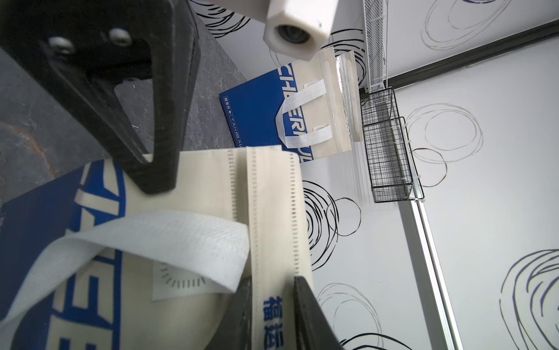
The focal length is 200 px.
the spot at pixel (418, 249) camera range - 54.2 cm
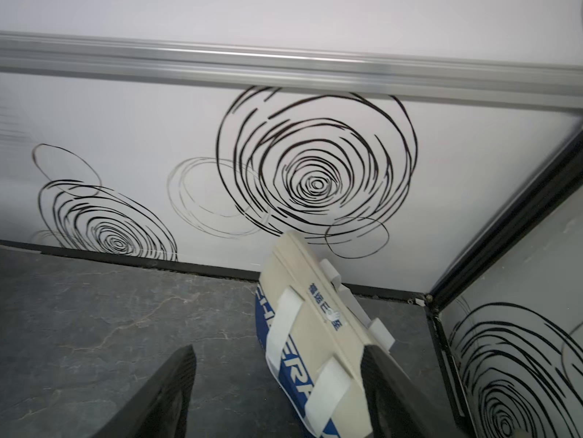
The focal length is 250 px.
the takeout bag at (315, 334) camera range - 27.2 cm
